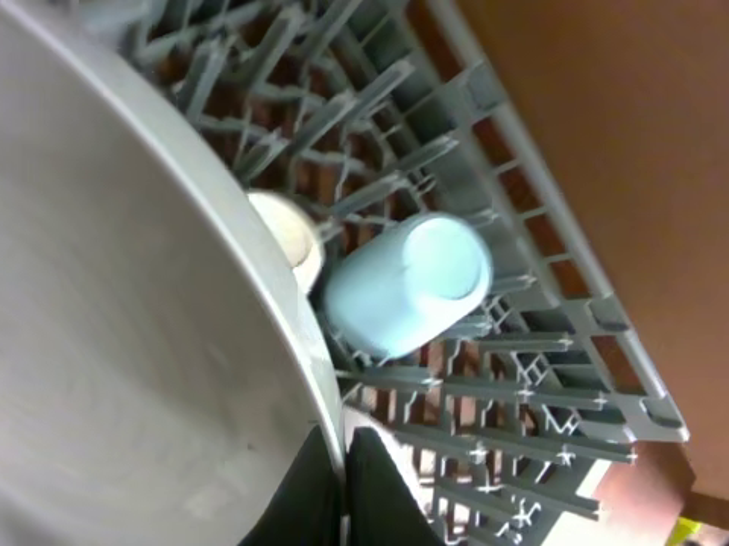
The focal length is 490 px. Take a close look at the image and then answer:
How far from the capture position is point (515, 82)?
1.475ft

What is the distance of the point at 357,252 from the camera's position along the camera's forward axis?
300 mm

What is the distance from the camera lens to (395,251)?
10.07 inches

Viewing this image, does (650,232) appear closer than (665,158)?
No

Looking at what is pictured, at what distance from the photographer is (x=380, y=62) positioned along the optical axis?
38.1 centimetres

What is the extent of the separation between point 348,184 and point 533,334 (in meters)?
0.20

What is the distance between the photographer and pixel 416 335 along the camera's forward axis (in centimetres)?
27.5

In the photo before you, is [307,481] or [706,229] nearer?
[307,481]

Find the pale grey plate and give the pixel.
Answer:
(43,304)

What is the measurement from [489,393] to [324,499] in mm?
301

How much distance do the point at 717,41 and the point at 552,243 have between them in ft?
0.57

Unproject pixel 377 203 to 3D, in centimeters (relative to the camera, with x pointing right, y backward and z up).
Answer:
(1.0, -38.4, 5.4)

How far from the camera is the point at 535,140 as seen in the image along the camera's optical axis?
0.47 metres

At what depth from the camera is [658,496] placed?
53.3cm

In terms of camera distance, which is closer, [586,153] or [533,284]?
[533,284]

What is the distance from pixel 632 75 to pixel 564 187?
0.11 meters

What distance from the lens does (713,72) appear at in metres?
0.36

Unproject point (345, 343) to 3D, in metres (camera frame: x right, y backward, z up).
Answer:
(-0.013, -0.323, -0.046)
